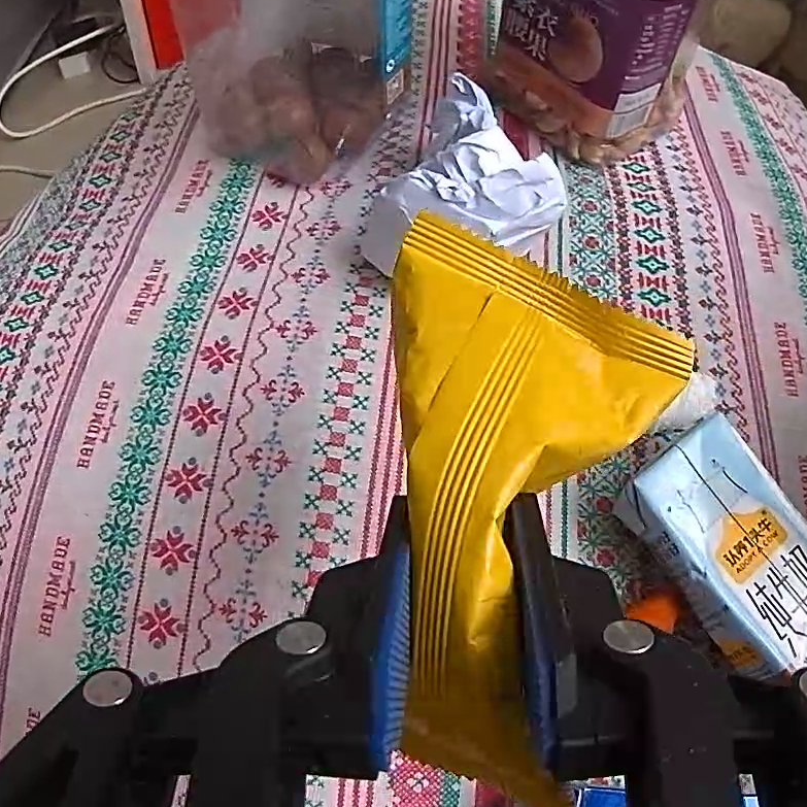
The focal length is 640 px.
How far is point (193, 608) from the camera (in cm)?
20.5
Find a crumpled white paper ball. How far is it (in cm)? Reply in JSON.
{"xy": [477, 186], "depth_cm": 23.8}
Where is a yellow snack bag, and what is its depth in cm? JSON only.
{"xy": [507, 423], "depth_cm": 11.3}
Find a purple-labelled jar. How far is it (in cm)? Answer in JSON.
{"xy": [610, 21], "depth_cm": 25.8}
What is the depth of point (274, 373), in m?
0.256
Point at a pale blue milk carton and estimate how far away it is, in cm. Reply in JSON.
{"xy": [755, 557], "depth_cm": 20.3}
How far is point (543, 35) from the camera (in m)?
0.296
